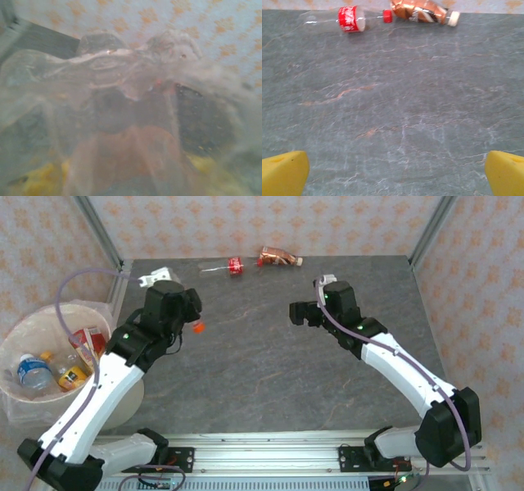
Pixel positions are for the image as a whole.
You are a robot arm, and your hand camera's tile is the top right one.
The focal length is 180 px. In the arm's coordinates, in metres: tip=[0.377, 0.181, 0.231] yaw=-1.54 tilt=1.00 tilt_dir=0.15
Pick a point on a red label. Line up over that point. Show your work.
Red label: pixel (346, 19)
Where the gripper would land: (422, 184)
Offset right in the image: about -0.148 m
Offset up in the image: about 0.352 m
Image right, in the arm's axes = (cos(yaw), sin(yaw)) = (cos(-1.54), sin(-1.54)) = (0.031, -1.000)
Image up, in the arm's axes = (-sin(yaw), cos(yaw)) = (1.000, 0.031)
Move = offset right * image right + offset up * image up = -0.148 * (0.031, -1.000) + 0.352 * (1.000, 0.031) = (0.347, 0.159) m
Goal = tip + move = (0.377, 0.181) + (0.347, 0.159) = (0.724, 0.340) m
Distance to move = sqrt(0.347^2 + 0.159^2) = 0.382 m
Lined up to begin with (within 0.02 m)? 0.382 >= 0.02, so no
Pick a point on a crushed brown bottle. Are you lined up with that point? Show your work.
Crushed brown bottle: pixel (421, 8)
Where the gripper would land: (422, 184)
Offset right in the image: about 0.031 m
Offset up in the image: about 0.356 m
Image right, in the arm's axes = (cos(yaw), sin(yaw)) = (cos(-1.54), sin(-1.54)) = (0.031, -1.000)
Image up, in the arm's axes = (-sin(yaw), cos(yaw)) = (1.000, 0.031)
Move = offset right * image right + offset up * image up = 0.031 * (0.031, -1.000) + 0.356 * (1.000, 0.031) = (0.357, -0.020) m
Goal = tip + move = (0.377, 0.181) + (0.357, -0.020) = (0.734, 0.161) m
Distance to move = sqrt(0.357^2 + (-0.020)^2) = 0.358 m
Lined up (within 0.02 m)? 0.358 >= 0.02, so no
